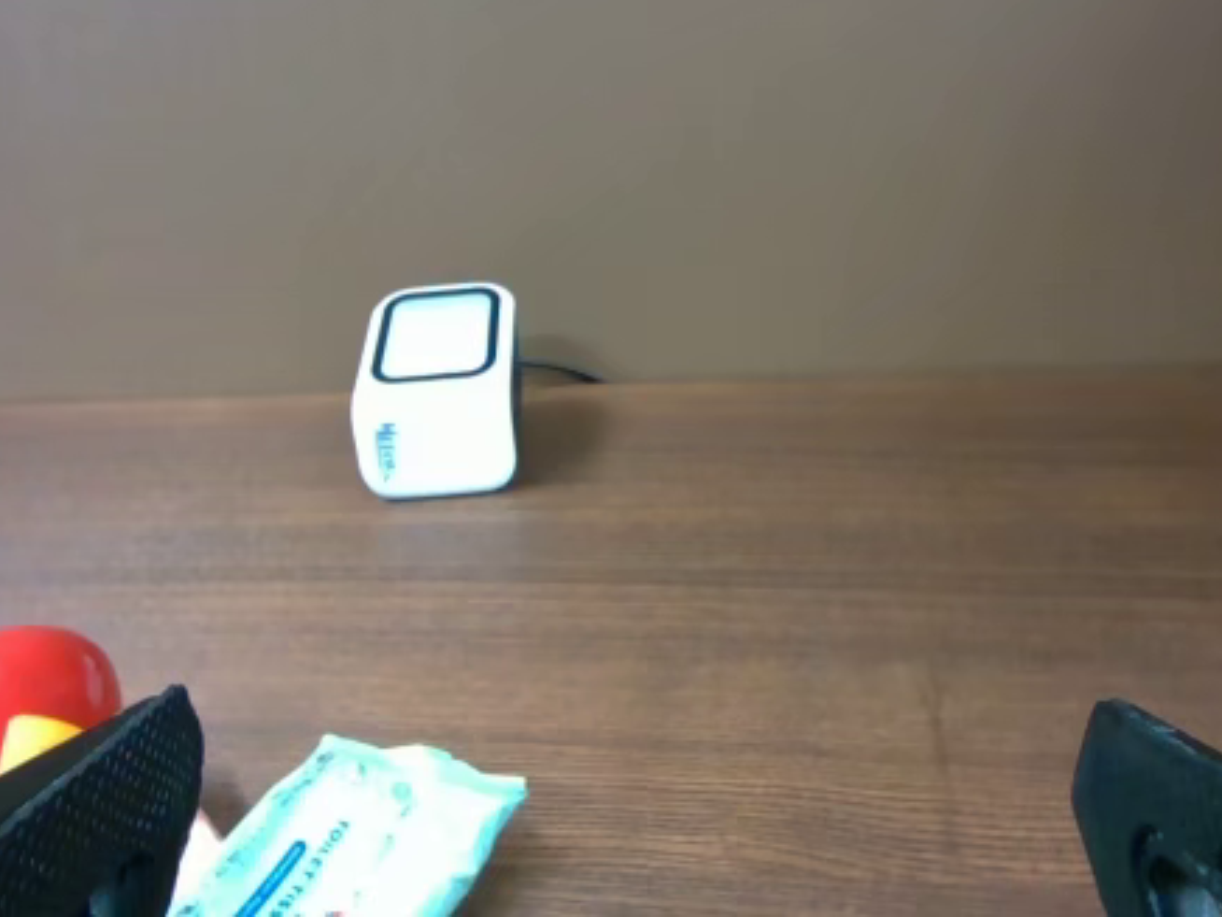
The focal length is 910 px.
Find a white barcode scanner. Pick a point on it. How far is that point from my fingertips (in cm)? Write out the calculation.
Where the fingertips would meet: pixel (637, 743), depth ≈ 9.5 cm
White barcode scanner: pixel (438, 385), depth ≈ 50.8 cm
Ahead = object depth - fingertip depth = 50.8 - 9.5 = 41.3 cm
Right of the fingertips ≈ -11.2 cm
Down from the fingertips ≈ -4.8 cm
Distance = √(ahead² + right² + down²) = √(41.3² + (-11.2)² + (-4.8)²) = 43.1 cm
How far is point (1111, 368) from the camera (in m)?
0.603
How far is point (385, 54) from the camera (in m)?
0.561
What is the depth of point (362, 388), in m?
0.514
